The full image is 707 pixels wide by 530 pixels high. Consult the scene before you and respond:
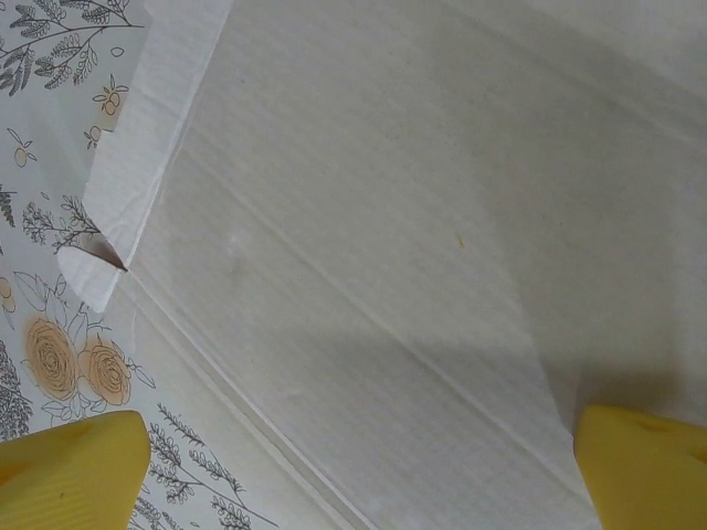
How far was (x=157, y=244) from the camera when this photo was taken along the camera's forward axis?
0.495 ft

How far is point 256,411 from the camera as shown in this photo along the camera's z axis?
0.143 metres

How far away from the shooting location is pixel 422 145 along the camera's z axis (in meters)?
0.104

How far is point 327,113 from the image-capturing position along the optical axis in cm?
11.3

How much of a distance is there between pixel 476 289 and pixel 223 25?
0.337ft

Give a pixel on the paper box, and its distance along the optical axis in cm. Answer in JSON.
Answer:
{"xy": [388, 221], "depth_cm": 11.1}

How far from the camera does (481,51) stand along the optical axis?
0.309 ft

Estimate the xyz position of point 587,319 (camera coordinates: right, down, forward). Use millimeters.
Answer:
(50, 12, 94)

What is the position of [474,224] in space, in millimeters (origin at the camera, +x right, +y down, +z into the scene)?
(28, -9, 101)

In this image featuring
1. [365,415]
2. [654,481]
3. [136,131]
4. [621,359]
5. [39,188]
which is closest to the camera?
[654,481]

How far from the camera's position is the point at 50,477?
66mm

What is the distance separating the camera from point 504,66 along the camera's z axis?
9.3cm

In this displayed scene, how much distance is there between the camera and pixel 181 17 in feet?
0.426

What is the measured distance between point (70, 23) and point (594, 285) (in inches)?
7.42

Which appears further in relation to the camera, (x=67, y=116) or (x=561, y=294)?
(x=67, y=116)

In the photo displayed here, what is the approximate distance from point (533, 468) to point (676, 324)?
0.154ft

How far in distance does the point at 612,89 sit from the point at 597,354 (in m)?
0.055

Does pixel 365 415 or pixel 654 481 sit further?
pixel 365 415
